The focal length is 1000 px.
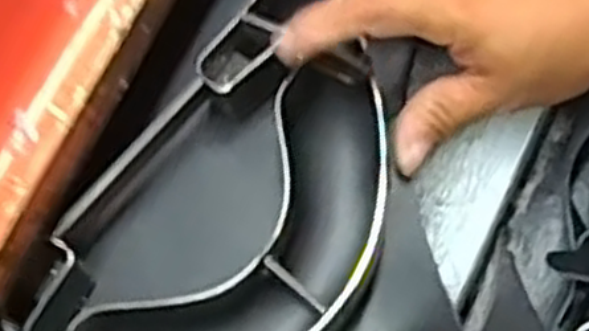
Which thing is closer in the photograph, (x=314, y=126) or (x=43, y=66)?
(x=43, y=66)

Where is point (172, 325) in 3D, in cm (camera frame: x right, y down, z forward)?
(-5.1, 6.7, 42.0)

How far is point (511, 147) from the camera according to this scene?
1.447ft

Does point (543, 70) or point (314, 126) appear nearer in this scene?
point (543, 70)

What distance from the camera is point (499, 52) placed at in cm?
40.2

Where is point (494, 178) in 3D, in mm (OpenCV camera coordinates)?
(88, 6, 437)

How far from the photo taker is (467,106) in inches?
16.62

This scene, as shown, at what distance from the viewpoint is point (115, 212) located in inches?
18.05

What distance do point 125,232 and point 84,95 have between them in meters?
0.079

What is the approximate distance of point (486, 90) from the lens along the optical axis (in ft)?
1.373

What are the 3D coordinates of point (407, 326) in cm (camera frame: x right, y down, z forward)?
(4.6, 6.6, 41.0)

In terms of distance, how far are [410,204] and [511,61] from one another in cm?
7.6

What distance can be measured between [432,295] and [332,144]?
8.6 centimetres

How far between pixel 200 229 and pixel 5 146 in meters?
0.092

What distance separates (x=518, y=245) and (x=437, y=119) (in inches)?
2.94

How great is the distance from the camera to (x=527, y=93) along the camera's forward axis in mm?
416

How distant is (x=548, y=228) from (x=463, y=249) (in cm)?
5.3

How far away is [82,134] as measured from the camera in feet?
1.315

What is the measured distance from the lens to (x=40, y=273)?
41.6 cm

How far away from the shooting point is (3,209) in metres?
0.380
